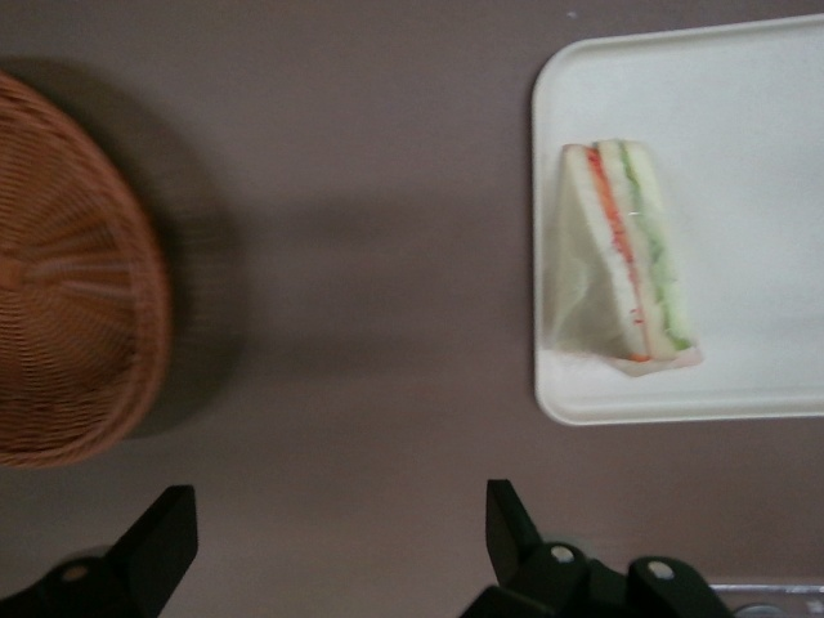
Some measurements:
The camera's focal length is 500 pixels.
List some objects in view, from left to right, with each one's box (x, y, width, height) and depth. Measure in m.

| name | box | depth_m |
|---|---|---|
| brown wicker basket | [0, 72, 171, 395] | 0.379 |
| white tray | [533, 15, 291, 410] | 0.318 |
| wrapped sandwich | [548, 140, 152, 235] | 0.290 |

